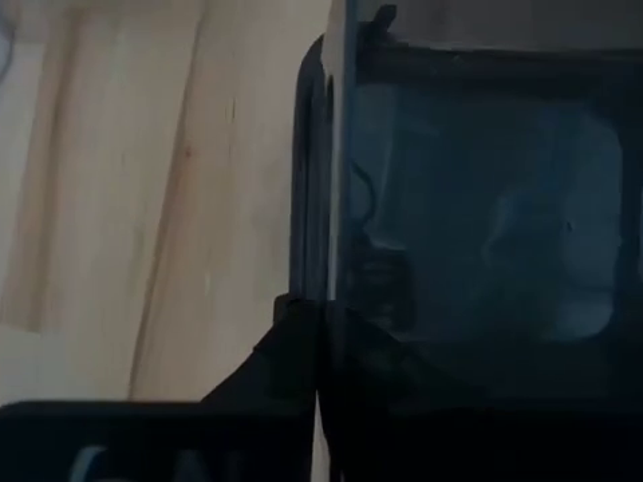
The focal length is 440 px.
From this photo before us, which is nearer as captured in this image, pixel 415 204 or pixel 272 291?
pixel 415 204

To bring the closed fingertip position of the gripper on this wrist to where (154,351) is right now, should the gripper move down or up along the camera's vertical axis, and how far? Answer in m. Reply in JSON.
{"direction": "down", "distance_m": 0.047}

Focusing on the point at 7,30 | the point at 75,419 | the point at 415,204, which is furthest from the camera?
the point at 7,30

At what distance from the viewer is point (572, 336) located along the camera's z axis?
0.665 feet

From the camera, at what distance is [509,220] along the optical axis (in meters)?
0.203

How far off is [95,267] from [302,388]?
23.5cm

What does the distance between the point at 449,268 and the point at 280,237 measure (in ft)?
0.331

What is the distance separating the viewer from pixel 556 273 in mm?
204

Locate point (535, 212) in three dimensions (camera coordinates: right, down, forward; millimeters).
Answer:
(96, -13, 204)

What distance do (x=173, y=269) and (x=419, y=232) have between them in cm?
14.6

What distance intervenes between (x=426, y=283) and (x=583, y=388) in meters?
0.083

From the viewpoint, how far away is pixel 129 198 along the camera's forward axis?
25.4 centimetres

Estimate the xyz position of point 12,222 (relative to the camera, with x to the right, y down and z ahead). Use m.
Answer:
(-0.192, -0.011, 0.252)

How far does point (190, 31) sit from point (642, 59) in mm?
230

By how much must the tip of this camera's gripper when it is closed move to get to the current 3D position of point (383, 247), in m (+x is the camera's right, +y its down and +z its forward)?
(0.027, -0.017, 0.086)

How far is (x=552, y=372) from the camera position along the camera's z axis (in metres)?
0.199

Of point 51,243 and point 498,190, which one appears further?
point 51,243

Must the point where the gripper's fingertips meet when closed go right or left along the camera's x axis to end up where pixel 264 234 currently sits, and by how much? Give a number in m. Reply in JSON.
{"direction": "left", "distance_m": 0.035}

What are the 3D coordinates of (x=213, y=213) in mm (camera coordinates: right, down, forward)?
(-65, -16, 256)

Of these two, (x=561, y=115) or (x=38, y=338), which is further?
(x=38, y=338)

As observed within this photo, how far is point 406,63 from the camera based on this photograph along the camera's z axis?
19.5 centimetres

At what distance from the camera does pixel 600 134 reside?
20.6 cm

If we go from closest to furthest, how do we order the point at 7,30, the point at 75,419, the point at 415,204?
the point at 75,419, the point at 415,204, the point at 7,30

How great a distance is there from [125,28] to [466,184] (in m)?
0.217

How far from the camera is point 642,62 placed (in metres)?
0.205

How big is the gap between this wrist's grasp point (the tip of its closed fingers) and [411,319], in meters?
0.094

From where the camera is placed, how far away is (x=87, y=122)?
0.829 ft
